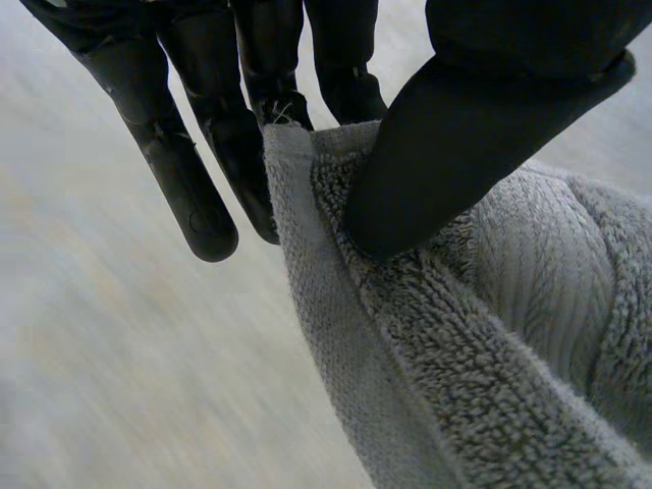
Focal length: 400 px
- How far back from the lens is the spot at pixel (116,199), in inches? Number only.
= 21
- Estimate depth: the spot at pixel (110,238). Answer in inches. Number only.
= 20
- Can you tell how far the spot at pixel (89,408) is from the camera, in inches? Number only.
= 18
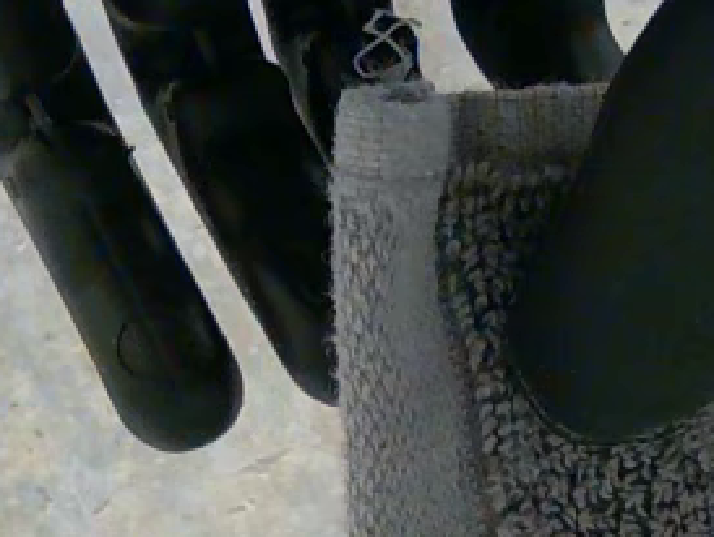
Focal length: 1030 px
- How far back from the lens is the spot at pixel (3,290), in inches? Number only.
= 23
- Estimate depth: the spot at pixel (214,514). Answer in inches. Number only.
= 24
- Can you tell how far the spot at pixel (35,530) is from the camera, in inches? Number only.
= 23
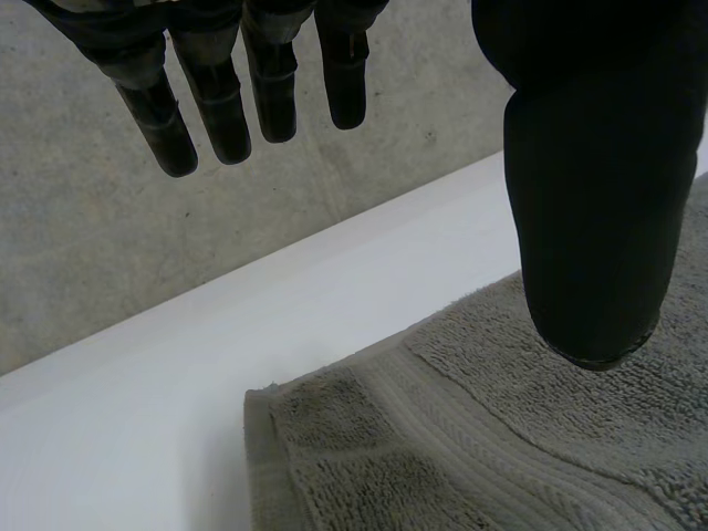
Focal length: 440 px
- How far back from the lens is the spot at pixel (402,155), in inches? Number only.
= 29
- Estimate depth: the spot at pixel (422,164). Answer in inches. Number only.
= 30
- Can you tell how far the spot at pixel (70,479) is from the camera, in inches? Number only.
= 11
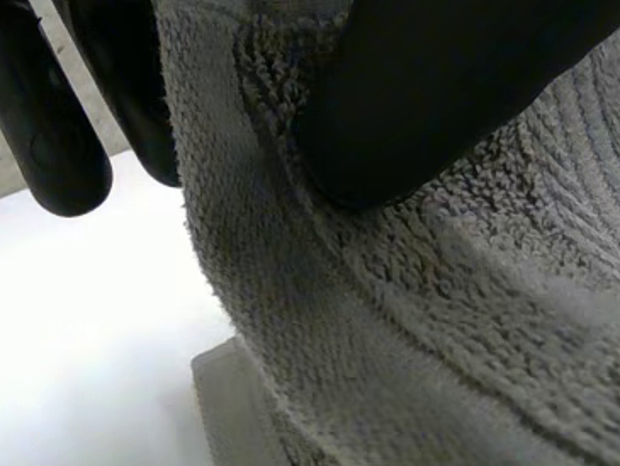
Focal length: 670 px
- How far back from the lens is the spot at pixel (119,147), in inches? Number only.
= 22
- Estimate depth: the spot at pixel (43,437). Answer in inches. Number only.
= 9
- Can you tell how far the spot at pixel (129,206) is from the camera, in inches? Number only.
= 17
